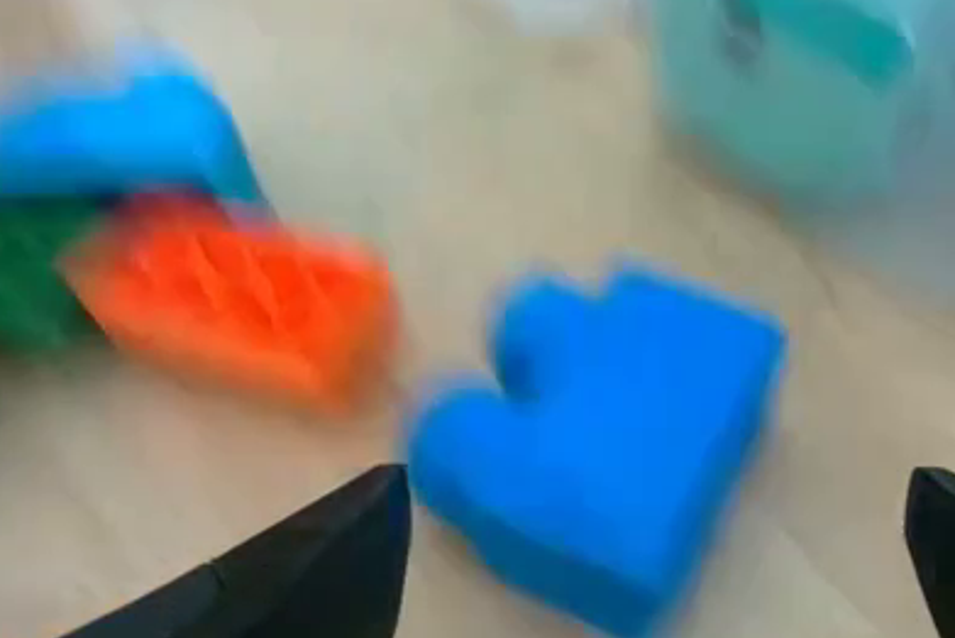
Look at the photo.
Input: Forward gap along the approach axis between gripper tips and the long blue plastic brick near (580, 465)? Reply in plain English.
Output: Still 0.030 meters.
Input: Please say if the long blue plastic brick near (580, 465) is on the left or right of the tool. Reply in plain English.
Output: Pretty sure it's left.
